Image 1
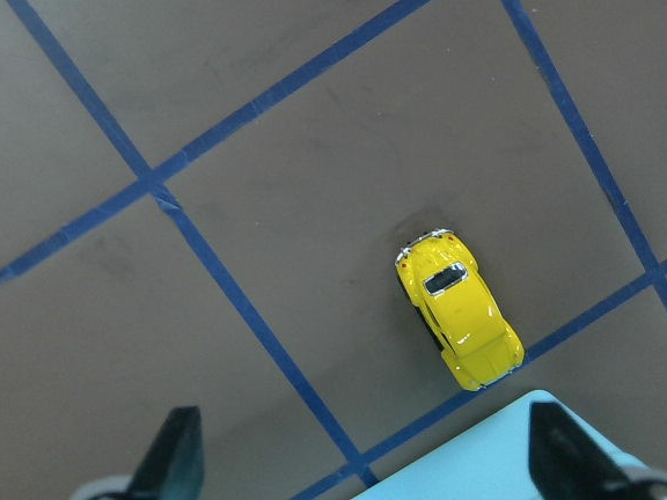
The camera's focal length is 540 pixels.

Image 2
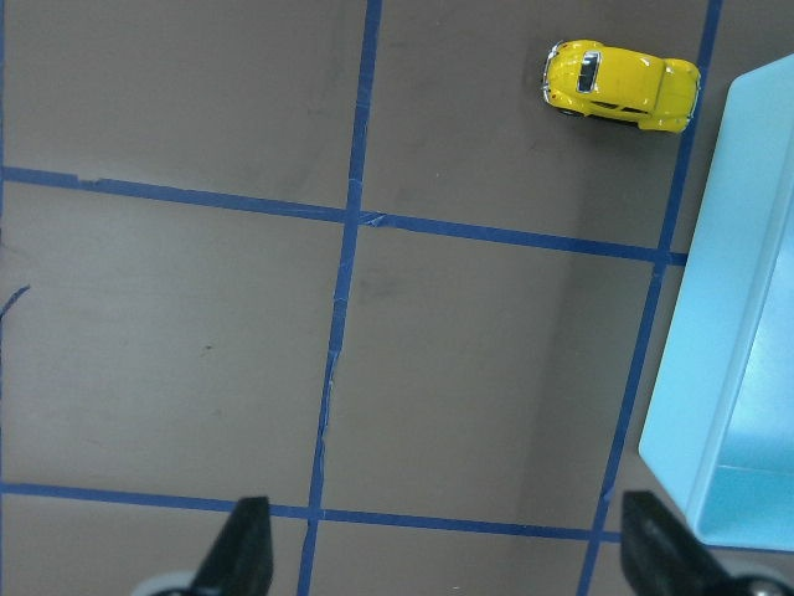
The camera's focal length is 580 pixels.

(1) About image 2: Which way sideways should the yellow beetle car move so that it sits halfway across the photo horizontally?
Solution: left
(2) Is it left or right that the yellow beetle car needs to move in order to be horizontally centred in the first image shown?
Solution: left
